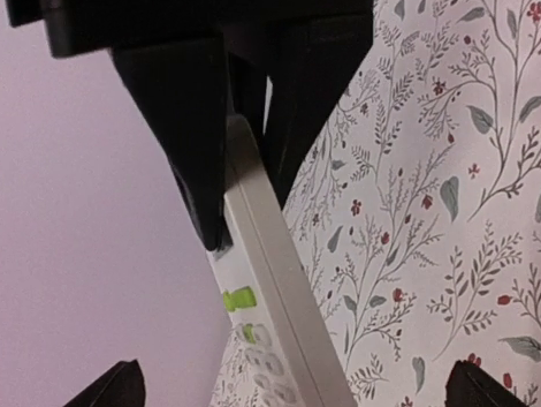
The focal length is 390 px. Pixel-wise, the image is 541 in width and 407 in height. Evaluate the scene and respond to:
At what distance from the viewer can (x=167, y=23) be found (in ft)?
0.21

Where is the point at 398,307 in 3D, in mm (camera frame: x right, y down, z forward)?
(101, 83, 293)

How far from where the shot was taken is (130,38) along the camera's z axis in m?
0.06

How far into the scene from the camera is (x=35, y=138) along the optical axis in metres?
0.51

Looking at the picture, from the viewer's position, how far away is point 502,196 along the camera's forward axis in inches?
8.72

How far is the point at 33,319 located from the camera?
22.69 inches

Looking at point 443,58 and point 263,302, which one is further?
point 443,58

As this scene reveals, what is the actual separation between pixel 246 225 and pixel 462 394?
0.239 feet

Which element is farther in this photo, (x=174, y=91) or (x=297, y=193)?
(x=297, y=193)

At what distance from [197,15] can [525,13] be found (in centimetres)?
26.5

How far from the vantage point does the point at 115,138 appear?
0.55 m

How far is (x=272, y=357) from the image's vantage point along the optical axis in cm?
10.8

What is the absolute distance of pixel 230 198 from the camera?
0.11m

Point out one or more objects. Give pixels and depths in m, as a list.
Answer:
- remote (280, 308): 0.102 m

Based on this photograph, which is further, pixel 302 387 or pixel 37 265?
pixel 37 265

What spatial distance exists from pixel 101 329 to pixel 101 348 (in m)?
0.04

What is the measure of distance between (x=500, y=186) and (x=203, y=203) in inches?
8.07

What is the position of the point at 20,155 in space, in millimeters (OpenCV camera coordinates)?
(-376, -68, 506)
